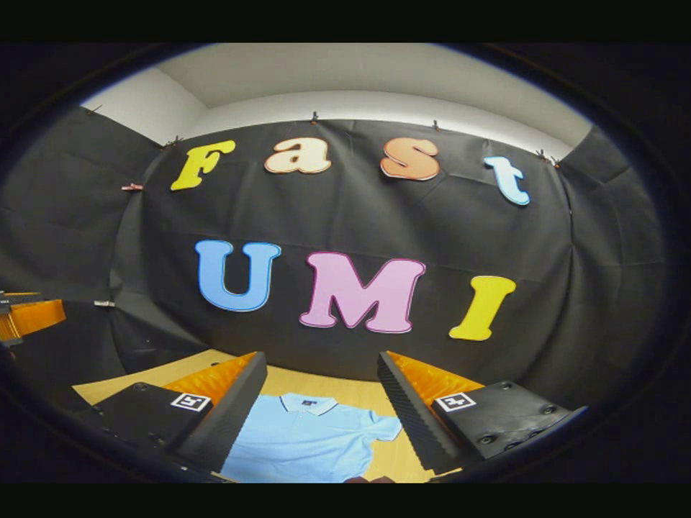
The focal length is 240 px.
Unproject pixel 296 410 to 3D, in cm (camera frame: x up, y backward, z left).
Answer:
(-55.7, -58.2, 14.5)

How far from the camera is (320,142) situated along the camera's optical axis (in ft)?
2.412

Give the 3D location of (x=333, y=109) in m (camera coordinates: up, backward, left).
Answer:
(0.961, -1.049, 0.040)

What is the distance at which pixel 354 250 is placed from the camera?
2.305 feet

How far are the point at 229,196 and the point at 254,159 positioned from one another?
188 mm

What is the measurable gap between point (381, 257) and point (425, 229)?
17.2 centimetres

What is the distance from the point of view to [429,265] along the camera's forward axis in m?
0.686

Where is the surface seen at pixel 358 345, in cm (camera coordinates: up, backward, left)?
(-33.8, -74.1, -4.9)

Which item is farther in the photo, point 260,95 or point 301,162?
point 260,95

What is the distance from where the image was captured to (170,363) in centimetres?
64.2

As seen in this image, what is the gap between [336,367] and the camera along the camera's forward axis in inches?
30.48

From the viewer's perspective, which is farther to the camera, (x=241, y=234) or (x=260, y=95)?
(x=260, y=95)

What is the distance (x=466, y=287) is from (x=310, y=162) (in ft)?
2.328

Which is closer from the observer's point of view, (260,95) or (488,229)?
(488,229)

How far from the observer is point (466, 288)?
67.8 centimetres

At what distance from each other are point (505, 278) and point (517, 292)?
9.1 centimetres

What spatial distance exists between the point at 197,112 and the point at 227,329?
128.8 centimetres

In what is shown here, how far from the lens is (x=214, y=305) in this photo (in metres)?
0.733

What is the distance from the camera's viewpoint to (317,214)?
71.3 cm

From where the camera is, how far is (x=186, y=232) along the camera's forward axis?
0.718 meters

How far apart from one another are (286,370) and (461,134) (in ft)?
4.293
